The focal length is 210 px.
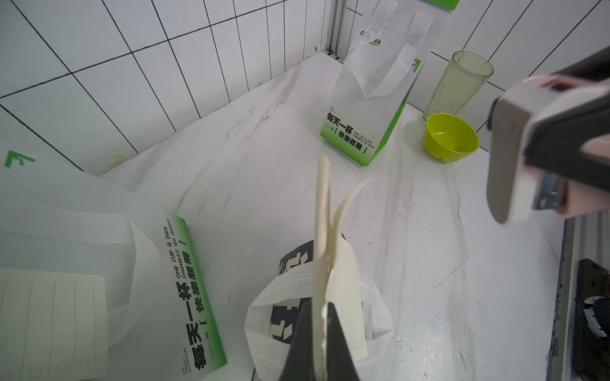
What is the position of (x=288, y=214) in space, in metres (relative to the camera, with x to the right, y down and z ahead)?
(-0.046, 0.037, 0.362)

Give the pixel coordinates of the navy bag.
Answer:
[291,263]

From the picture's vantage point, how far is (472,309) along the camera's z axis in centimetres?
32.5

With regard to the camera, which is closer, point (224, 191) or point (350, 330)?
point (350, 330)

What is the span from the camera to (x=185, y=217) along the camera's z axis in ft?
1.103

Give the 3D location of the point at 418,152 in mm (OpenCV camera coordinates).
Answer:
(228, -80, 474)

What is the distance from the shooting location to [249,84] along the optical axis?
52.0cm

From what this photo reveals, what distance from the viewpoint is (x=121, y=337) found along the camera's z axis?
147 millimetres

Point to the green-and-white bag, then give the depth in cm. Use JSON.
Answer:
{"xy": [185, 286], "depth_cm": 24.2}

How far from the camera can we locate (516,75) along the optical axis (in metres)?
0.457

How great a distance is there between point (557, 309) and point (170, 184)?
659 mm

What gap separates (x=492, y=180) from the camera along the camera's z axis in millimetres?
113

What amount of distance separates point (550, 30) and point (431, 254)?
44.7cm

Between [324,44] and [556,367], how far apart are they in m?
0.809

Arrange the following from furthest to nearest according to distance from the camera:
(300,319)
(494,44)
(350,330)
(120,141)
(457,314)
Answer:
(494,44) > (120,141) > (457,314) > (350,330) > (300,319)

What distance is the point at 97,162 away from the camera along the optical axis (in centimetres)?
36.4

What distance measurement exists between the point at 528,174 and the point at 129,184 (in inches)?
18.67

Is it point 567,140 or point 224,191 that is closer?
point 567,140

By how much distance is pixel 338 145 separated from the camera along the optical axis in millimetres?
434
